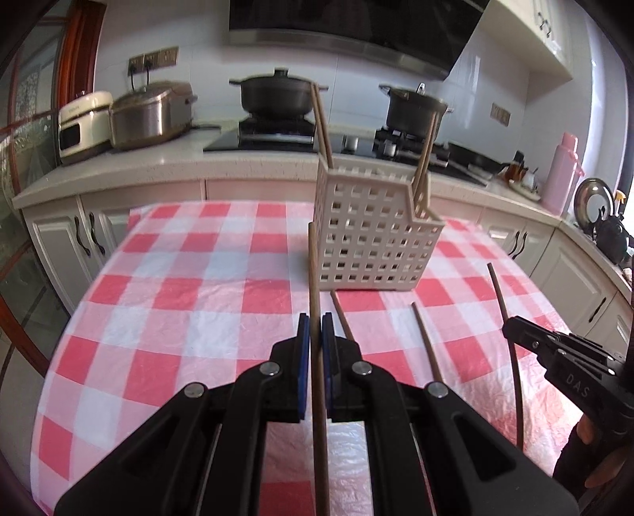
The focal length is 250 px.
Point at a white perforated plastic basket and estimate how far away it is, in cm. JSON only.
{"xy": [373, 242], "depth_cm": 26.1}
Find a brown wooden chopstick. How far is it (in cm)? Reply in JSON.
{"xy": [511, 344], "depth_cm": 15.1}
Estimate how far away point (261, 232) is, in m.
0.393
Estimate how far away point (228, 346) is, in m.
0.218
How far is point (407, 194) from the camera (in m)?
0.225
